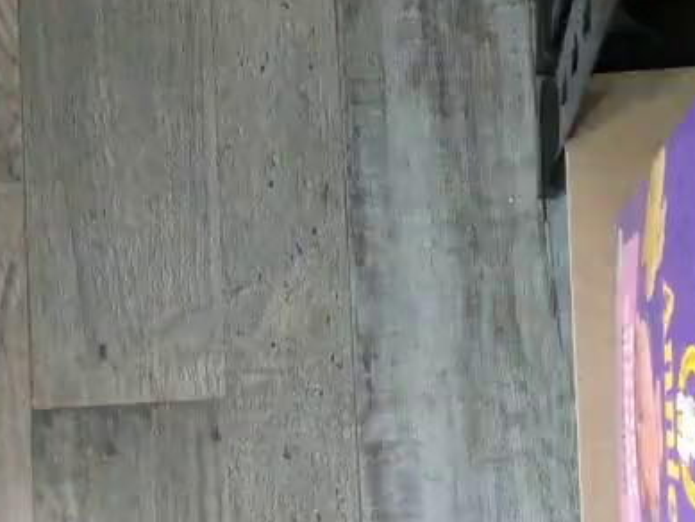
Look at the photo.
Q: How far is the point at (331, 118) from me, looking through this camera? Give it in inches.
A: Close to 19.0 in.
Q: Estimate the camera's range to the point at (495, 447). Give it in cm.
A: Roughly 45.7 cm.
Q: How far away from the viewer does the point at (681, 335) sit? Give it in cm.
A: 23.1 cm or so.
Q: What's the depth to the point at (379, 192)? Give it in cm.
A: That's 47.7 cm.
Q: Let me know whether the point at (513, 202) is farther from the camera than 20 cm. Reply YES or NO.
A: YES
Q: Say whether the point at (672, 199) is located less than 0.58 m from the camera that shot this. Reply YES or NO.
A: YES
